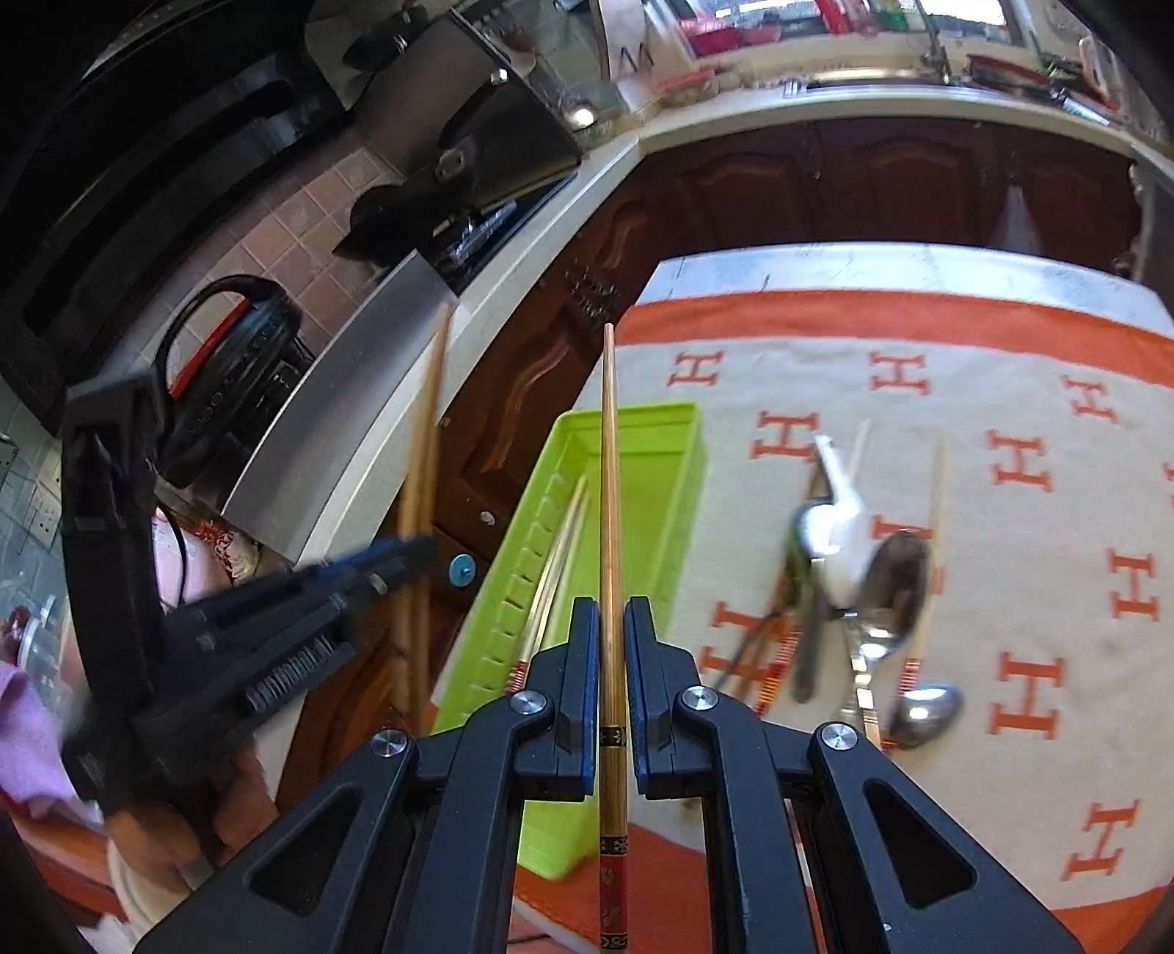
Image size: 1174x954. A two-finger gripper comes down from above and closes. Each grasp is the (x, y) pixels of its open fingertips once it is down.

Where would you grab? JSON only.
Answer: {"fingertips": [[784, 564], [929, 552]]}

